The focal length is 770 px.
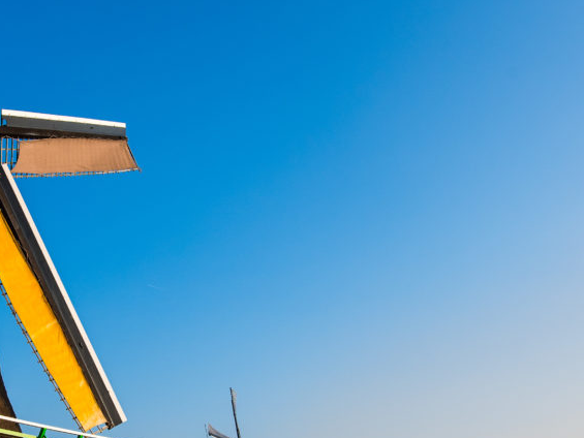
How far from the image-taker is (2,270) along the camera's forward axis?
67.9ft

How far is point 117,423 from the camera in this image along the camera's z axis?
67.8 ft

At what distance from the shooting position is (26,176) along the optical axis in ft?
77.4

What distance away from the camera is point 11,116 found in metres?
22.6

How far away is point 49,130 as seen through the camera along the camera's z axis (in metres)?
23.4

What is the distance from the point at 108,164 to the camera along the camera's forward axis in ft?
80.1
